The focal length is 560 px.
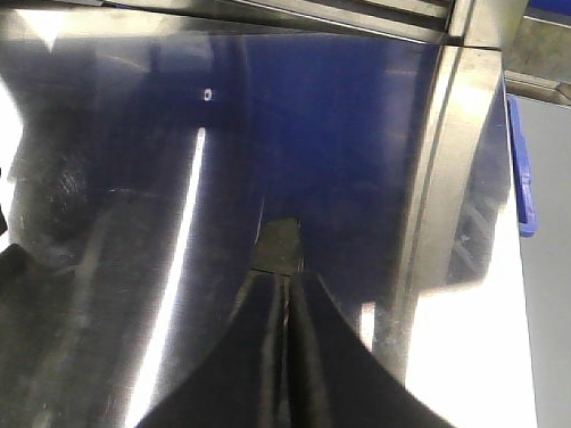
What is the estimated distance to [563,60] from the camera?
2.011 ft

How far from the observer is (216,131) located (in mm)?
484

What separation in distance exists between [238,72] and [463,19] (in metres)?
0.229

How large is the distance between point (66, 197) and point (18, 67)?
0.605 feet

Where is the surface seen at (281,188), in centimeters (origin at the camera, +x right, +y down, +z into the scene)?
(-0.3, -2.0, 44.4)

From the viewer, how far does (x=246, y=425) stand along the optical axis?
0.068m

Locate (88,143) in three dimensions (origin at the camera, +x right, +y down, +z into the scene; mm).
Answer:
(-164, -58, 469)

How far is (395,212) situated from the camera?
429 millimetres

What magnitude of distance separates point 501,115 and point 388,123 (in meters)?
0.102

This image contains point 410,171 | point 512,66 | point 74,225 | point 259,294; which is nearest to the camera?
point 259,294

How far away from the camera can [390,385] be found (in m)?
0.079

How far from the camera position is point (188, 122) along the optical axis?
1.608 ft

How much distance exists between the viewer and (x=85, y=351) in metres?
0.354

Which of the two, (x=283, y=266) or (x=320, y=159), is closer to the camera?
(x=283, y=266)

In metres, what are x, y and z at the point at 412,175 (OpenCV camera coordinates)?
(0.102, -0.031, 0.454)

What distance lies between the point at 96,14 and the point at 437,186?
403 millimetres

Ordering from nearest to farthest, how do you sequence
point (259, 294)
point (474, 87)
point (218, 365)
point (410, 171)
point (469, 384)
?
point (218, 365) < point (259, 294) < point (469, 384) < point (410, 171) < point (474, 87)

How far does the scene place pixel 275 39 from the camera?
0.574 m

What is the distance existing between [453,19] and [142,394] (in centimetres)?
44.7

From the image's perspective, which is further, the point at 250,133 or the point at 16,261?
the point at 250,133

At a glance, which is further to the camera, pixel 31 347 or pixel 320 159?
pixel 320 159

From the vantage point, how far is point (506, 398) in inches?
13.51

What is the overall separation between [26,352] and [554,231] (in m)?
1.254
